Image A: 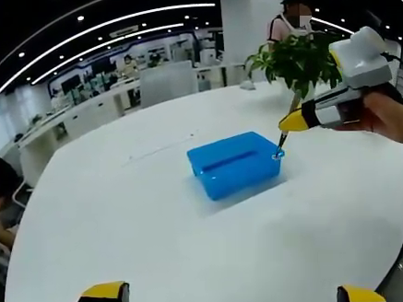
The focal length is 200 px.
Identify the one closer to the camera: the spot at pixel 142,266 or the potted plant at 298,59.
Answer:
The spot at pixel 142,266 is nearer the lens.
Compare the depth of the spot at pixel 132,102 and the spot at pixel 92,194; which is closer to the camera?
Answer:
The spot at pixel 92,194 is in front.
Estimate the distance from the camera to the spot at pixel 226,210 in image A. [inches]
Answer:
I'd estimate 12.8 inches.
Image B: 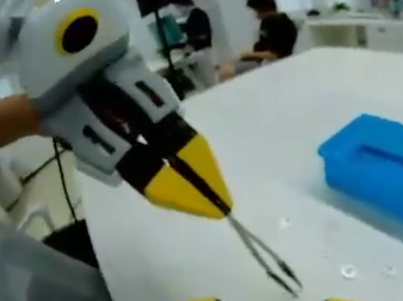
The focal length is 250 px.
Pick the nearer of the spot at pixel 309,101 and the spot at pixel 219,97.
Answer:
Should be the spot at pixel 309,101.
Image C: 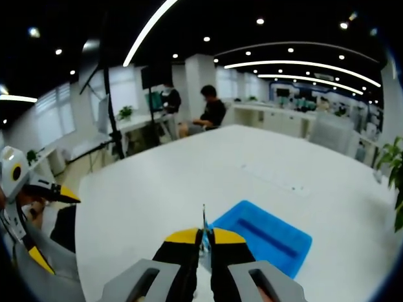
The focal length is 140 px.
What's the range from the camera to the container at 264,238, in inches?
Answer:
8.2 inches from the camera.
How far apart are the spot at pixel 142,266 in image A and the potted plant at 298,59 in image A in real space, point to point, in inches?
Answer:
approx 28.0 inches
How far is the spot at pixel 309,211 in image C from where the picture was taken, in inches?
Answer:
Around 9.7 inches.
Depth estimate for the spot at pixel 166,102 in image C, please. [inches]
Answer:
Around 89.1 inches.
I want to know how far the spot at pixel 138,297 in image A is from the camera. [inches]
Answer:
About 8.2 inches.
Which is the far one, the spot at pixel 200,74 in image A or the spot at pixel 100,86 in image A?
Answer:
The spot at pixel 100,86 in image A sits farther back.
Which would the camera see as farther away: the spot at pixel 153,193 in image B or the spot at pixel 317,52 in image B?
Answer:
Farther: the spot at pixel 317,52 in image B
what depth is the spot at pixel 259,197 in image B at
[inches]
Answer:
Approximately 12.4 inches.
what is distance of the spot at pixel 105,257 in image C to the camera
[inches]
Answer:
Roughly 6.6 inches from the viewpoint.
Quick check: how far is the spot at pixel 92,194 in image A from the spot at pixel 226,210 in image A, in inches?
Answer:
Straight line: 13.9 inches.
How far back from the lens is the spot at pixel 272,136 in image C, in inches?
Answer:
I'd say 31.7 inches.
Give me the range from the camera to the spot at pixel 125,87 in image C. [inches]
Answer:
Looks like 128.6 inches.
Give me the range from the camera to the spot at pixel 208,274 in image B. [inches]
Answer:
Roughly 9.5 inches.
